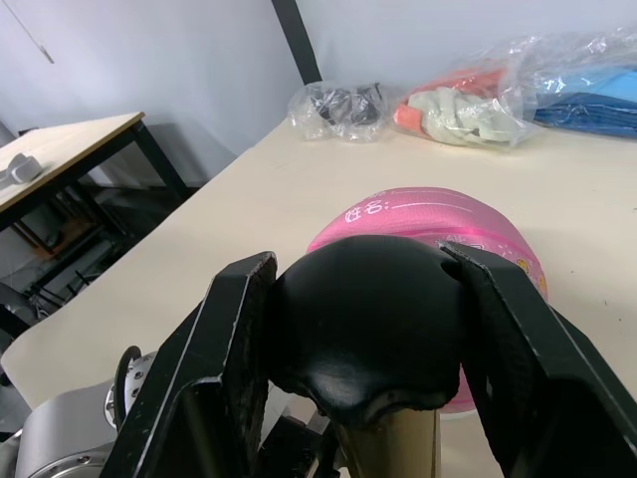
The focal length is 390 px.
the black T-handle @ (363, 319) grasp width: 3.9 centimetres
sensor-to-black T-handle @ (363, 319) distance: 7.0 centimetres
